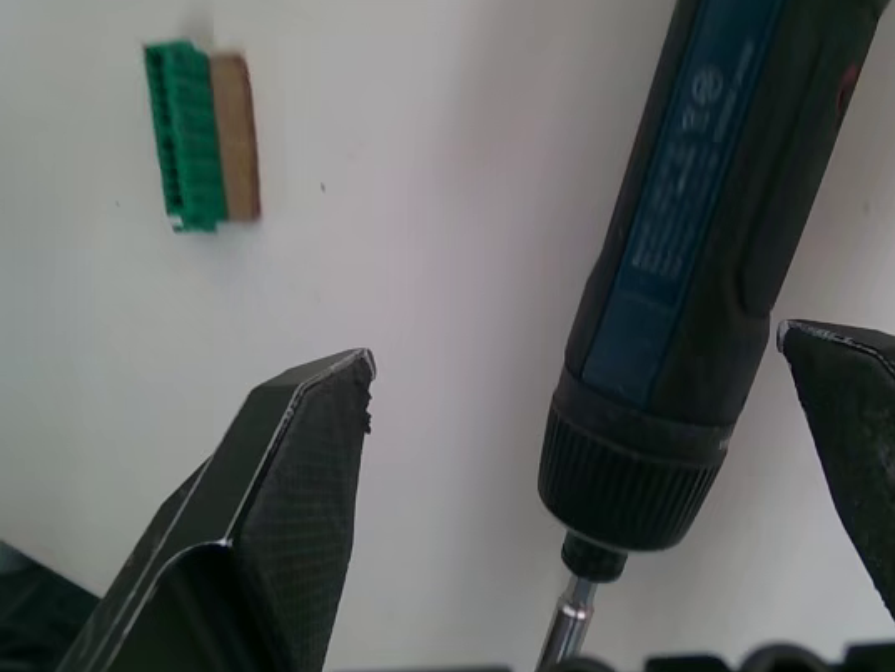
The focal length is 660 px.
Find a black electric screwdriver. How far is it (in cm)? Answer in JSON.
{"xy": [780, 7], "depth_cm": 10.6}
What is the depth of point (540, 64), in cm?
15.4
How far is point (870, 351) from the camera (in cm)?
7.9
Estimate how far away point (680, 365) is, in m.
0.118
